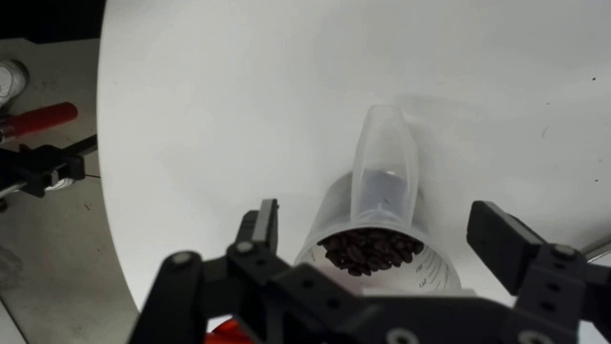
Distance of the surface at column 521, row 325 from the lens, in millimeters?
Roughly 78 millimetres from the viewpoint.

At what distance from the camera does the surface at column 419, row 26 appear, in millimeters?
Around 197 millimetres.

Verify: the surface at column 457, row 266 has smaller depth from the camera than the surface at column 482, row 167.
No.

